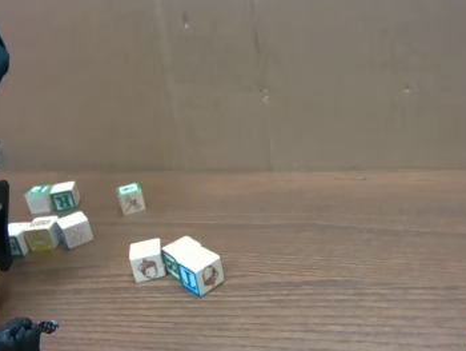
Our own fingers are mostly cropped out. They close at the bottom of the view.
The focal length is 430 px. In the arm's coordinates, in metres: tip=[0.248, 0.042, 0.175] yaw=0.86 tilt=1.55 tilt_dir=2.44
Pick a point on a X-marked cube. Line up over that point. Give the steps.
X-marked cube: at (144, 251)
Going straight down, the gripper lands: below the image
Offset right in the image ≈ -0.143 m
Offset up in the image ≈ 0.290 m
Image right, in the arm's axes = (cos(yaw), sin(yaw)) = (cos(0.86), sin(0.86)) = (0.652, 0.758)
Image up, in the arm's axes = (-sin(yaw), cos(yaw)) = (-0.758, 0.652)
Move = offset right × image right + offset up × image up = -0.143 × (0.652, 0.758) + 0.290 × (-0.758, 0.652) = (-0.313, 0.081) m
Target = tip + move = (0.248, 0.042) + (-0.313, 0.081) = (-0.065, 0.123) m
Distance to move = √((-0.313)² + 0.081²) = 0.323 m
Lined up before moving (within 0.02 m)? 0.323 ≥ 0.02, so no
